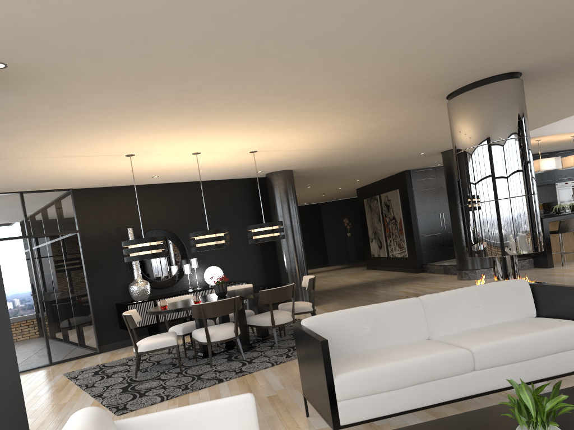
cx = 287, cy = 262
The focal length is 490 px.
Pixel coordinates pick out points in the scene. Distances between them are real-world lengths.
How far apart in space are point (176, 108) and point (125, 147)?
4.93 feet

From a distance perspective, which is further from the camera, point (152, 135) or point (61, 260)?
point (61, 260)

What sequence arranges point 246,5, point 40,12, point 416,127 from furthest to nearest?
point 416,127
point 246,5
point 40,12

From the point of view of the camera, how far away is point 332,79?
4350 mm

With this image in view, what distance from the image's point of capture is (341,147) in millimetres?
7953

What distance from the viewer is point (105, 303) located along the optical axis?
27.1 ft

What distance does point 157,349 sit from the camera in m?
5.95

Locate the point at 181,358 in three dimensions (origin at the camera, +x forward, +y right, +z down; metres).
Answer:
(6.70, -1.42, 1.30)

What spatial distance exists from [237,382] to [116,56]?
3.31 metres

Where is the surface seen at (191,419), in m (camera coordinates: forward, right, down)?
(2.13, -0.41, 0.68)

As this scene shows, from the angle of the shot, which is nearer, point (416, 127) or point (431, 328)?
point (431, 328)

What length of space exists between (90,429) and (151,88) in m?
2.91

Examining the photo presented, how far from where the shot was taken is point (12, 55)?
296 centimetres

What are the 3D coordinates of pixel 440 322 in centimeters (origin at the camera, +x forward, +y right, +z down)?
(385, 119, 47)

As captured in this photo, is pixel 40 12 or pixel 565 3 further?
pixel 565 3

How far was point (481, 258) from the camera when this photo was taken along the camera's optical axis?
1012 cm

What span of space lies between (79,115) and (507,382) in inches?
158

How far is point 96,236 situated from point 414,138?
5492mm

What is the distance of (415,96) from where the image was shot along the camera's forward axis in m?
5.39

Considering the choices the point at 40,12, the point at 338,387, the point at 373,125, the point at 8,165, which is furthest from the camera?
the point at 373,125

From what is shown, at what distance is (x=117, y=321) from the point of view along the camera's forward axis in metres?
8.34

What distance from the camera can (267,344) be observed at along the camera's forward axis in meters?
6.78

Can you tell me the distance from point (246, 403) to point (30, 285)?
6.64 meters
